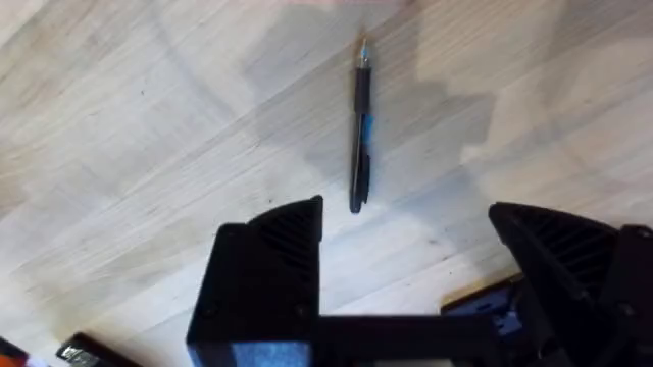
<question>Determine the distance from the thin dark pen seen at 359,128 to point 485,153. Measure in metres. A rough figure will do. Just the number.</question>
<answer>0.11</answer>
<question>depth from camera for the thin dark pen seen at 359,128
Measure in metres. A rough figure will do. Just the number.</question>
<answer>0.29</answer>
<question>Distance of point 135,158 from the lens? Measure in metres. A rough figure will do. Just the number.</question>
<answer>0.31</answer>
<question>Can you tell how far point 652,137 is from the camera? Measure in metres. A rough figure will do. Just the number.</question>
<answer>0.31</answer>
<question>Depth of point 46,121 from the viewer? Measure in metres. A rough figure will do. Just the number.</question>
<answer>0.29</answer>
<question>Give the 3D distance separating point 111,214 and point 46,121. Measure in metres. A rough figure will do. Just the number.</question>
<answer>0.09</answer>
